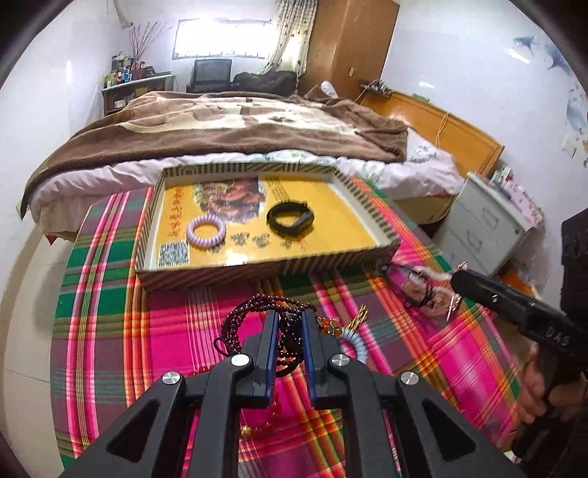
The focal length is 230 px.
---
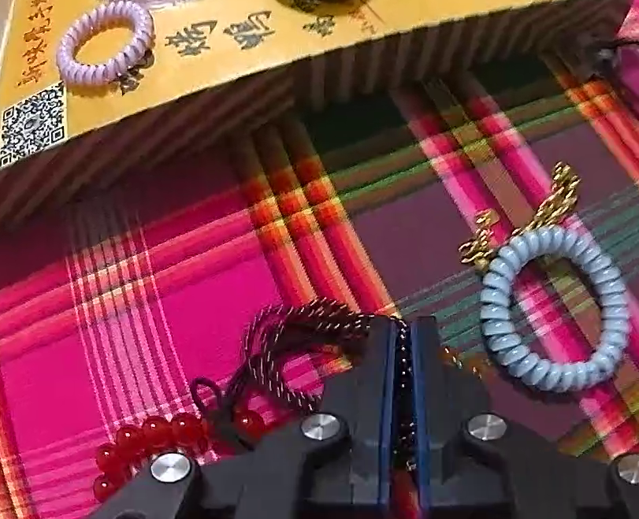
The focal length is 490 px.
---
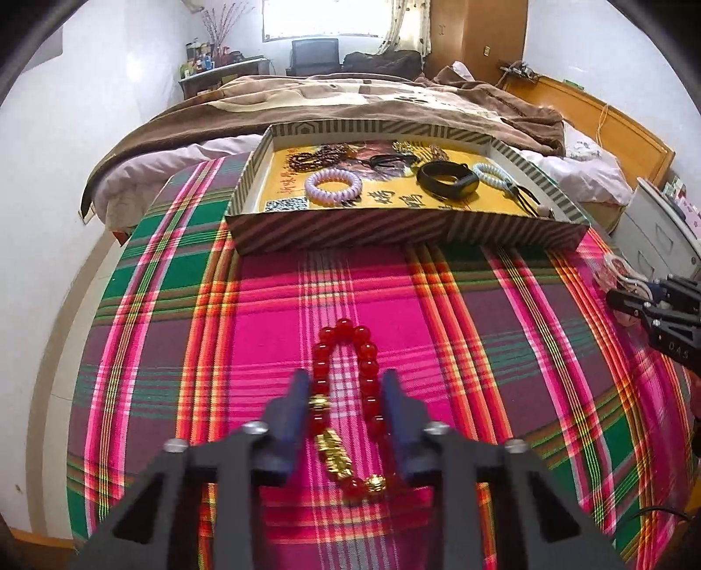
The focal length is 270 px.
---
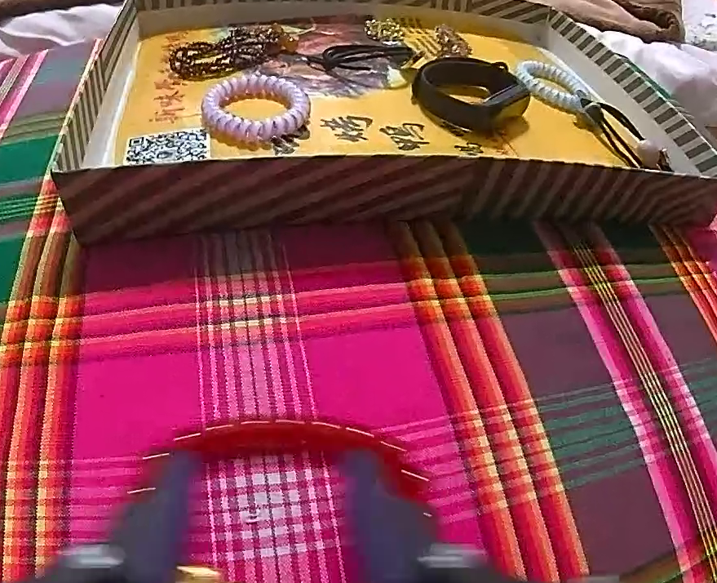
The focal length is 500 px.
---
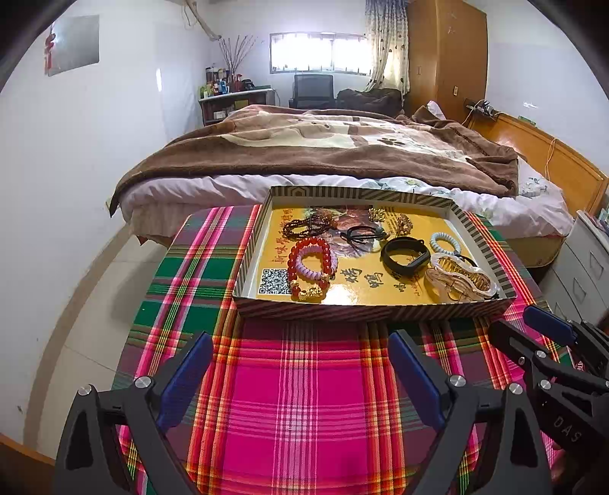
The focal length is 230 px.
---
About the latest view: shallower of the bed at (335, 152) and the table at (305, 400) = The table.
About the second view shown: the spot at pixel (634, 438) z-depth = 126 millimeters.
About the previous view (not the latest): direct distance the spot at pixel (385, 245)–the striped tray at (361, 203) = 18 millimeters.
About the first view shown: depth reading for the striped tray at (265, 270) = 233 millimeters.
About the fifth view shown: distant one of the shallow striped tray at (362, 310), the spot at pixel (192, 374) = The shallow striped tray at (362, 310).
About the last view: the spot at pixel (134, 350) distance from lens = 192 millimeters.
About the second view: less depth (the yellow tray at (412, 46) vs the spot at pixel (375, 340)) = The spot at pixel (375, 340).
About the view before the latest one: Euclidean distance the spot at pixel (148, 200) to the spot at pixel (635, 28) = 940 millimeters.
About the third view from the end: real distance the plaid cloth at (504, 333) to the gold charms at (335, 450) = 120 millimeters.
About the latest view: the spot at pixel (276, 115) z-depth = 1041 millimeters.
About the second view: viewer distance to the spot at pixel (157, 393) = 144 millimeters.
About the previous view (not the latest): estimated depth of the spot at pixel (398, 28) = 331 millimeters.
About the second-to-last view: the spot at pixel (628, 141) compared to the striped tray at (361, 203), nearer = The striped tray at (361, 203).
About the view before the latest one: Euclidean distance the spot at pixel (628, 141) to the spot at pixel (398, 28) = 177 millimeters.
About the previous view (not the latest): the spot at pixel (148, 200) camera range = 159 millimeters.
